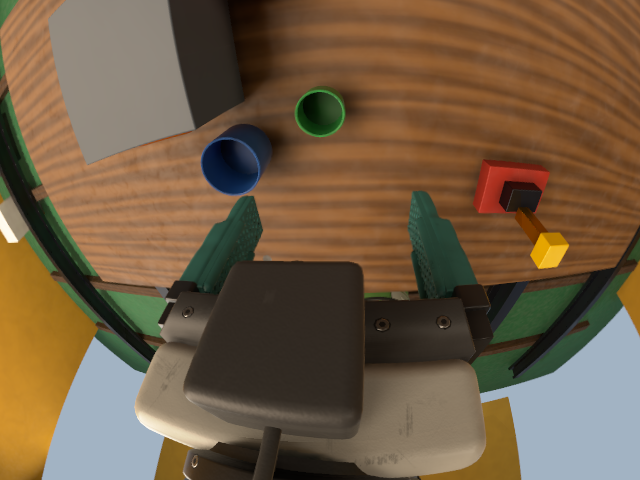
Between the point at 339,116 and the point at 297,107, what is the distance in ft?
0.250

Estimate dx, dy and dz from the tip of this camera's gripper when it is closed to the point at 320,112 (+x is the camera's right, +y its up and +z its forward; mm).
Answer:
(-7, 163, 178)

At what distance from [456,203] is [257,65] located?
394 millimetres

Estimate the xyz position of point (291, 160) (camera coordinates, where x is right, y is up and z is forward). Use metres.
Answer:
(-0.045, 0.125, 0.391)

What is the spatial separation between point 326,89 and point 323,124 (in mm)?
70

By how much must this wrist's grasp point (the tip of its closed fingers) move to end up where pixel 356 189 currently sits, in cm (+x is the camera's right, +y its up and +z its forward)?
(5.2, 6.5, 25.9)

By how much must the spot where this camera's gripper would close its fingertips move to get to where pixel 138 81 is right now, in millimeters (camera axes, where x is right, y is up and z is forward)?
(-189, 141, 21)

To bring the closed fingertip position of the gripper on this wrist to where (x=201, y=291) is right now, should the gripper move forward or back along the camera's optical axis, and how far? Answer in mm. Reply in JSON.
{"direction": "back", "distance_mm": 57}

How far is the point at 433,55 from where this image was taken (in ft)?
0.867

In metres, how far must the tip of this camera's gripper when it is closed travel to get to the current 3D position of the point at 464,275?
0.090

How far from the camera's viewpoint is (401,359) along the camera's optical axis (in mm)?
58

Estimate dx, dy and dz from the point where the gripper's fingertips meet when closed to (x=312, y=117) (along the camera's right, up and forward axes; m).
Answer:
(-0.018, 0.158, 0.184)

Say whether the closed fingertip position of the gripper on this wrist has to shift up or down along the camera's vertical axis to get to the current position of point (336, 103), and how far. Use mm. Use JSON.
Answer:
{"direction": "up", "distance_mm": 173}

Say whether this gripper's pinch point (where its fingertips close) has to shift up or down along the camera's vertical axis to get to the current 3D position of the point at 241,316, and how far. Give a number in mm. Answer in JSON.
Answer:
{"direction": "down", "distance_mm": 33}

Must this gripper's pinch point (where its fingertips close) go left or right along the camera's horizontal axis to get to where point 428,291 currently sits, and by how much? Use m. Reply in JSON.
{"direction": "right", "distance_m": 0.041}

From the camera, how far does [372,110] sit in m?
0.329

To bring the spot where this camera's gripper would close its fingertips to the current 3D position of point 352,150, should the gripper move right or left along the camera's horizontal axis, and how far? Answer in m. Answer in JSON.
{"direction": "right", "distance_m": 0.042}

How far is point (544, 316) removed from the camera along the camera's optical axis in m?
1.992

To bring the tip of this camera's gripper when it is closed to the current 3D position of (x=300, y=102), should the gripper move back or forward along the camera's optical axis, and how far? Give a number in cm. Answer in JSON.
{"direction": "forward", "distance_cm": 13.0}

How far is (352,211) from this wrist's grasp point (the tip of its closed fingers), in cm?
29.3
